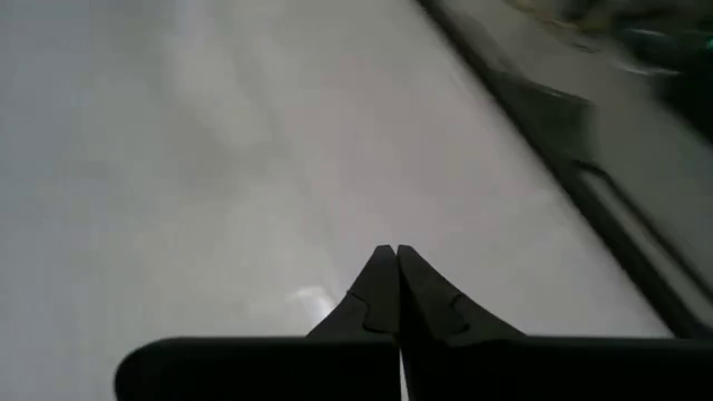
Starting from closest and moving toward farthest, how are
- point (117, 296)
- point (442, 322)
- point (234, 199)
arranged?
1. point (442, 322)
2. point (117, 296)
3. point (234, 199)

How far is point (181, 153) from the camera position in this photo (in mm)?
330

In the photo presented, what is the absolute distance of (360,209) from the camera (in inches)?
13.27

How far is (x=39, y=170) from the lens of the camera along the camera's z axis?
29.3 cm

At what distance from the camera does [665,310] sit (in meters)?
0.341

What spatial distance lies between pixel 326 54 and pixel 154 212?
0.278 m

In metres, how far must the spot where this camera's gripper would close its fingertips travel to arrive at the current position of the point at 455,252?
0.239

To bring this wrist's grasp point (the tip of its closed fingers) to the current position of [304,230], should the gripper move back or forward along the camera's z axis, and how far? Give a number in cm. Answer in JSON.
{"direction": "forward", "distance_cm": 20.5}

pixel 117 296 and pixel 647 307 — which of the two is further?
pixel 647 307

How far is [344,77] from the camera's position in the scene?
0.431 meters

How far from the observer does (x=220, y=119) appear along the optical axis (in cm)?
35.9

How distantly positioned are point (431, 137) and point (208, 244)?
0.259m

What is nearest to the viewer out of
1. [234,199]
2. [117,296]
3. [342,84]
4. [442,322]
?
[442,322]

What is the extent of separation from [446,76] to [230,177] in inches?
12.22

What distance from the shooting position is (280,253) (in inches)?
11.76

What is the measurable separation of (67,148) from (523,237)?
16.89 inches

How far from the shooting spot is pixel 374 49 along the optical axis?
47.2 centimetres

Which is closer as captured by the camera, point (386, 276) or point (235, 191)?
point (386, 276)

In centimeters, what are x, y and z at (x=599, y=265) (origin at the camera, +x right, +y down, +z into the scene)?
(24.2, 6.3, 36.0)

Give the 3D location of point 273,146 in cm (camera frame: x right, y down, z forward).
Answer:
(-8.6, -5.6, 35.5)

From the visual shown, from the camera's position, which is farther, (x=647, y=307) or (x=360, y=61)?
(x=360, y=61)

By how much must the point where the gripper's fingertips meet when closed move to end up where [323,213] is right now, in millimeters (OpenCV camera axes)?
(-44, -9, 218)

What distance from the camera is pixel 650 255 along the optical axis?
360 mm

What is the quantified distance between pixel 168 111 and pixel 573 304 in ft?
1.403

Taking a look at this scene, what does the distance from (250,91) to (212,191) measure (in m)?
0.131

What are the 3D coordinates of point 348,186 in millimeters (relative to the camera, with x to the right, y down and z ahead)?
(-12, -16, 348)

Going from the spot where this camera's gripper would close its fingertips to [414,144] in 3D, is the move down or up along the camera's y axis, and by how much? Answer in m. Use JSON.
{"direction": "up", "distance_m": 0.083}
